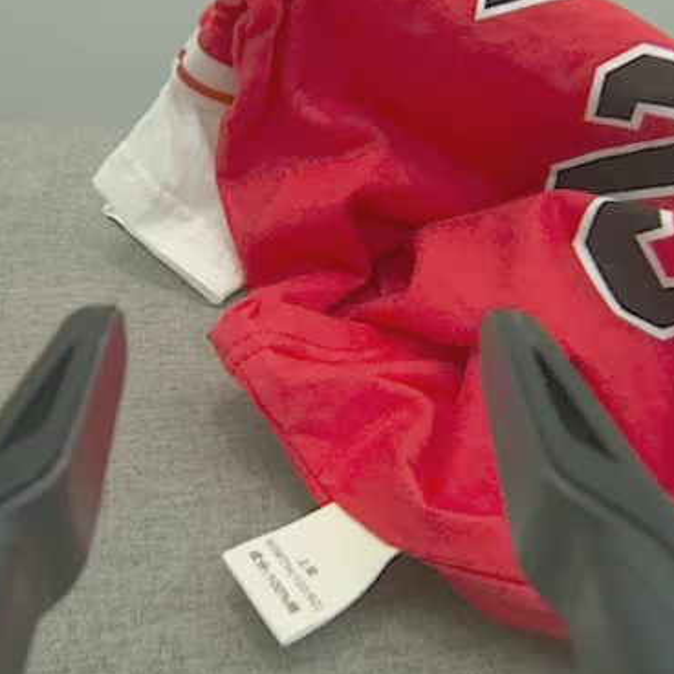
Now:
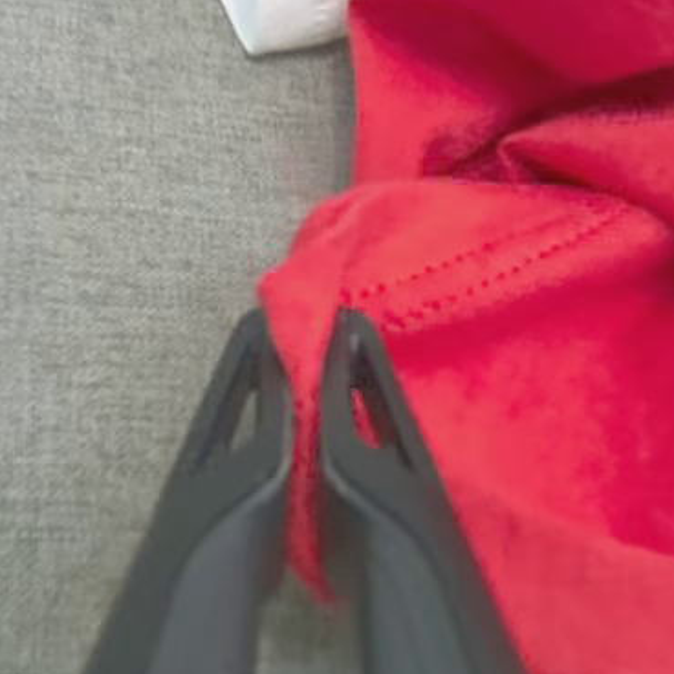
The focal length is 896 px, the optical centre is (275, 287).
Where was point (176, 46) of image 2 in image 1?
[162, 298]
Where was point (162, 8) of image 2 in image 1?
[153, 282]
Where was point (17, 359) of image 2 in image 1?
hidden
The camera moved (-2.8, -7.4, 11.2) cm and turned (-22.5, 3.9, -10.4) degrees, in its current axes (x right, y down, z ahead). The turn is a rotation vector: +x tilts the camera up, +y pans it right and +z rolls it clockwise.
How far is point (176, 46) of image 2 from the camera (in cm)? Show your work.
Same point in image 1: (162, 298)
Lens distortion: small
With the camera's turn undone = (162, 298) rotated by (22.5, -3.9, 10.4) degrees = (121, -101)
Shift in y = -101 - 46 = -147 px
Pixels from centre = -101 - 287 = -388 px
Depth = (focal length * move down - pixels from centre * move ahead) / shift = (896 * (-7.4) - (-388) * 11.2) / (-147) = (-6630.4 - (-4345.6)) / (-147) = -2284.8 / (-147) = 15.5 cm
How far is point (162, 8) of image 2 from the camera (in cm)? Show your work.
Same point in image 1: (153, 282)
Lens distortion: small
With the camera's turn undone = (153, 282) rotated by (22.5, -3.9, 10.4) degrees = (113, -122)
Shift in y = -122 - 8 = -130 px
Pixels from centre = -122 - 287 = -409 px
Depth = (focal length * move down - pixels from centre * move ahead) / shift = (896 * (-7.4) - (-409) * 11.2) / (-130) = (-6630.4 - (-4580.8)) / (-130) = -2049.6 / (-130) = 15.8 cm
